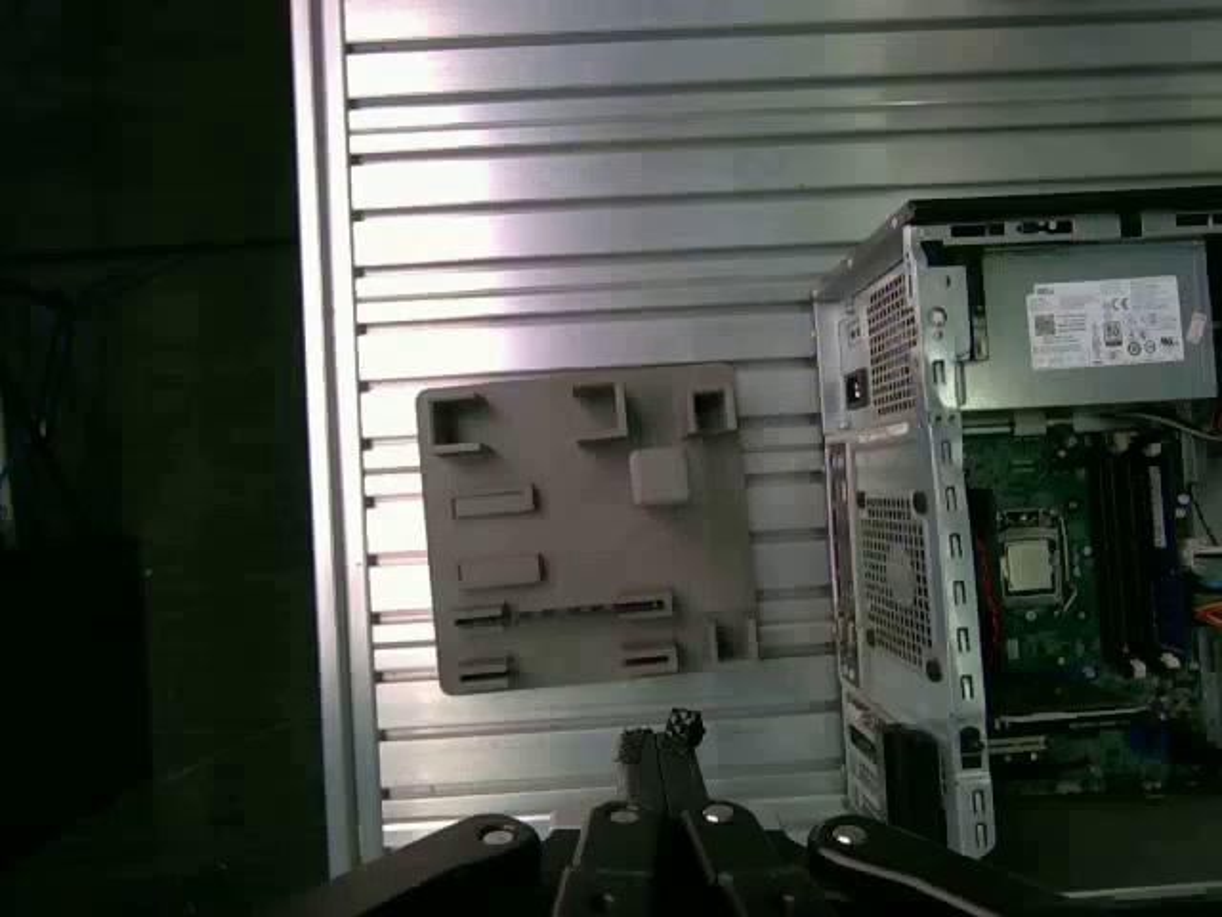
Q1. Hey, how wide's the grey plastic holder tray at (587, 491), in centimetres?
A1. Side to side, the width of the grey plastic holder tray at (587, 491) is about 13.7 cm.

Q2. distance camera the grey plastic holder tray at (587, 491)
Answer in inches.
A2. The grey plastic holder tray at (587, 491) lies at roughly 13.0 in from the camera.

